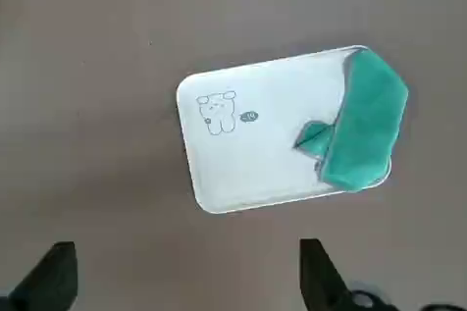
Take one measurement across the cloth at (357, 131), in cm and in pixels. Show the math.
Physical size ≈ 19.1 cm
Opposite edges: (326, 182), (395, 72)
Size in the image = √((395 - 326)² + (182 - 72)²) = 130 px
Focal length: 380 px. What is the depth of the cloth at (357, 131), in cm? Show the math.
Depth = focal length × physical size / size in the image = 380 × 19.1 / 130 = 55.8 cm
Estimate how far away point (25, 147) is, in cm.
59.4
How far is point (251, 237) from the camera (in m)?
0.611
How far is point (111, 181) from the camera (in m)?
0.600
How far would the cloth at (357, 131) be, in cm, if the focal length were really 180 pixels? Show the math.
Depth = focal length × physical size / size in the image = 180 × 19.1 / 130 = 26.4 cm
